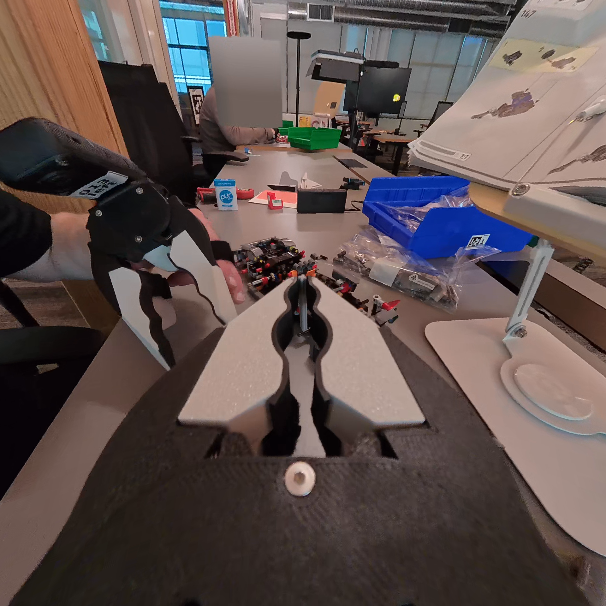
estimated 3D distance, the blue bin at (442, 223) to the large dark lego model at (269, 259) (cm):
30.4
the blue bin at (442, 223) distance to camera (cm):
43.6
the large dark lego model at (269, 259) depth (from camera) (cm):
38.2
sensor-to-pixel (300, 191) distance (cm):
63.9
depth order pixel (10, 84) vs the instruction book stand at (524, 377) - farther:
pixel (10, 84)
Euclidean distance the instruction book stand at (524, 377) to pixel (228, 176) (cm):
106.2
